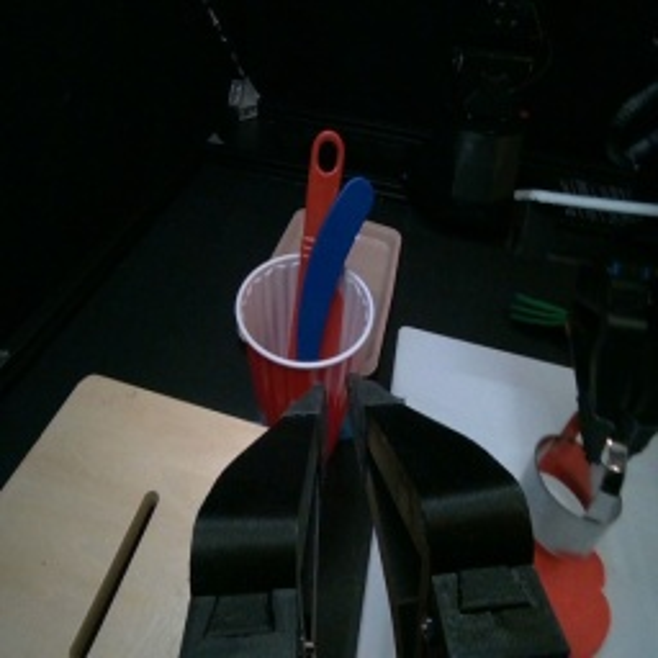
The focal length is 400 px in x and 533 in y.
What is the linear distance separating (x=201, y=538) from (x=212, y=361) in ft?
1.113

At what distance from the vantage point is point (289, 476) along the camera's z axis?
84 millimetres

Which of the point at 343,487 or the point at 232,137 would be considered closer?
the point at 343,487

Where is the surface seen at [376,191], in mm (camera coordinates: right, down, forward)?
(68, -161, 604)

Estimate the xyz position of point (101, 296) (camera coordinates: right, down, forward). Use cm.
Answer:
(-25.5, -3.1, 44.2)

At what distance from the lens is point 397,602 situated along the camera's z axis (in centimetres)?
10.0

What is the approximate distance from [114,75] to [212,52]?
8.96 inches

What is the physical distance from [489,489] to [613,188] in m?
0.763

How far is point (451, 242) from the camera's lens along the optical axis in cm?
53.8

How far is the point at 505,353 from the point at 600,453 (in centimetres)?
18.6

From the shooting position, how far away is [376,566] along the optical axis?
28.4 cm

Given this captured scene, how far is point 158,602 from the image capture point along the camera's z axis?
16.8 cm

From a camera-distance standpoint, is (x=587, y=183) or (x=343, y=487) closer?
(x=343, y=487)

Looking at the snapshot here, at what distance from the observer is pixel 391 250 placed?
0.509 m

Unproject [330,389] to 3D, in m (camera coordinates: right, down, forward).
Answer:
(-0.001, 0.027, 0.269)

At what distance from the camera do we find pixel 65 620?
163 millimetres

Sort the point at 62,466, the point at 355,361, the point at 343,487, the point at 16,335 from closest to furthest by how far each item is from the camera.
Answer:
the point at 62,466, the point at 355,361, the point at 343,487, the point at 16,335

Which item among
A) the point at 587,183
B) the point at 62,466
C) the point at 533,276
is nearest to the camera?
the point at 62,466

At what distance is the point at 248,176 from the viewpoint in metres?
0.622

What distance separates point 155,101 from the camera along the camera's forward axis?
0.525 m

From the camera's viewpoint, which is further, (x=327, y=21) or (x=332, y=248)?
(x=327, y=21)

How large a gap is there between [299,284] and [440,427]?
0.227 m

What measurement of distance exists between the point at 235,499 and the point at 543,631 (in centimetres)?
5.6
